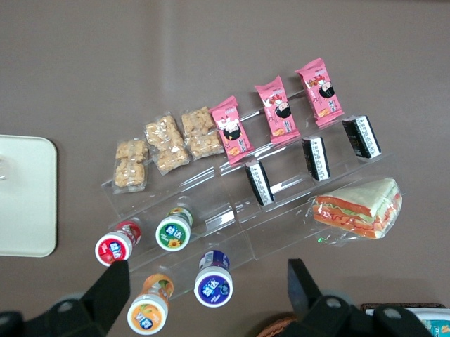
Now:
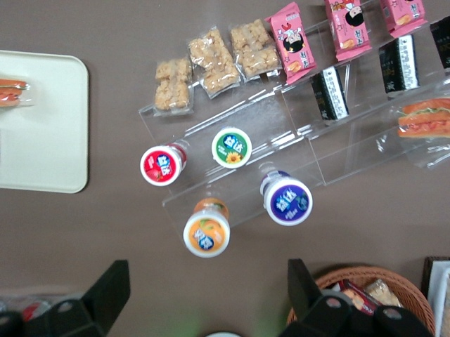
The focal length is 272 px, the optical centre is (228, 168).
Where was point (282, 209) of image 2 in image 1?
[207, 294]
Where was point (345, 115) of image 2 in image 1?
[270, 202]
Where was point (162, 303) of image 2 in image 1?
out of view
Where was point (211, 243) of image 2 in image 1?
[150, 324]
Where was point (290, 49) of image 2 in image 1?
[229, 137]
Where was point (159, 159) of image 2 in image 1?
[111, 245]
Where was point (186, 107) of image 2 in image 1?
[142, 185]
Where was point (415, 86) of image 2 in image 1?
[327, 177]
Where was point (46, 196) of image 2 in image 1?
[17, 260]
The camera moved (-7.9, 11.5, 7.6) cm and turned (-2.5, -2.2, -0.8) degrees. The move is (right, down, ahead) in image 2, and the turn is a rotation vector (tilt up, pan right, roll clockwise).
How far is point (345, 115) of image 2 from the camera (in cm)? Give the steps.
Match in image 1: (270, 202)
Lens distortion: small
With the camera's turn undone = (270, 202) rotated by (2.5, 2.2, 0.8) degrees = (280, 191)
Parallax in y = 191 - 115 = 76 px
Pixels from centre = 191 - 168 = 23 px
Depth = (focal length * move down - pixels from centre * move ahead) / parallax = (272 * 11.5 - 23 * 7.6) / 76 = (3128 - 174.8) / 76 = 2953.2 / 76 = 38.9 cm
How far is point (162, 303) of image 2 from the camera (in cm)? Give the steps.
Match in image 1: out of view, so can't triangulate
Depth by eye: about 58.4 cm
